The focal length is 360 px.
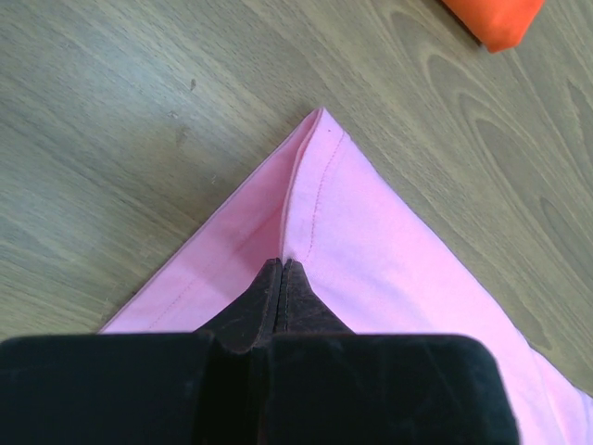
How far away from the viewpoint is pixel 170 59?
0.171 meters

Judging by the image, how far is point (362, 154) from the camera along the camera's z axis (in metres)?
0.216

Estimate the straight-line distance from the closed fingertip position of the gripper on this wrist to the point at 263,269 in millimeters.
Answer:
21

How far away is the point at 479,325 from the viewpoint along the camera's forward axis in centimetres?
28.4

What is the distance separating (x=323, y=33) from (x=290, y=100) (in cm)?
4.0

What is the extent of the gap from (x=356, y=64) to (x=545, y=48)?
0.151 meters

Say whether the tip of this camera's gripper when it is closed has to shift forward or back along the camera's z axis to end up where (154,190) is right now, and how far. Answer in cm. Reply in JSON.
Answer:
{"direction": "forward", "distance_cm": 3.2}

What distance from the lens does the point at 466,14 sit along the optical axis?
7.98 inches

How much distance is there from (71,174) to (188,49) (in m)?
0.081

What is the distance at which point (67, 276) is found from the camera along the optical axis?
176 millimetres

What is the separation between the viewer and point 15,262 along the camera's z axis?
16.7 cm

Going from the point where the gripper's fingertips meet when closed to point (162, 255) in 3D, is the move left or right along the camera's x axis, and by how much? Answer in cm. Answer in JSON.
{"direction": "left", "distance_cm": 6.6}

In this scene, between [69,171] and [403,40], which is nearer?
[69,171]

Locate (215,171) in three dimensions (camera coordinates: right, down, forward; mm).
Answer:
(-44, -29, 190)

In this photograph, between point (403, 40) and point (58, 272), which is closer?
point (58, 272)

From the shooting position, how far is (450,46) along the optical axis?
0.224 m

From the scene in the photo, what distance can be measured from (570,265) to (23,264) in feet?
1.302

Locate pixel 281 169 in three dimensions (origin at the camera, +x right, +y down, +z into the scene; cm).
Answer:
(-1.0, -3.2, 19.9)

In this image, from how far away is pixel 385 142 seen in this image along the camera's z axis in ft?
0.730

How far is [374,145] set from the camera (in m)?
0.220

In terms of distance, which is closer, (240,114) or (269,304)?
(269,304)

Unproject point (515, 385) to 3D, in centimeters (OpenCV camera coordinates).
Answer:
(19.2, 13.9, 31.8)

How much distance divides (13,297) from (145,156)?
9.1cm

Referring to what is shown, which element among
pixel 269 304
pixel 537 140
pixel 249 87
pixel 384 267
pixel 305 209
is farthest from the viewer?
pixel 537 140

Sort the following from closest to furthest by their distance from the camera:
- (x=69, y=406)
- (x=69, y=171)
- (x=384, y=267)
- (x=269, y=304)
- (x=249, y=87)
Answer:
(x=69, y=406)
(x=269, y=304)
(x=69, y=171)
(x=249, y=87)
(x=384, y=267)

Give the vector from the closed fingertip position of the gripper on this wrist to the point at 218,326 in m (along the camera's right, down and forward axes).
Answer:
(-0.012, 0.006, -0.068)
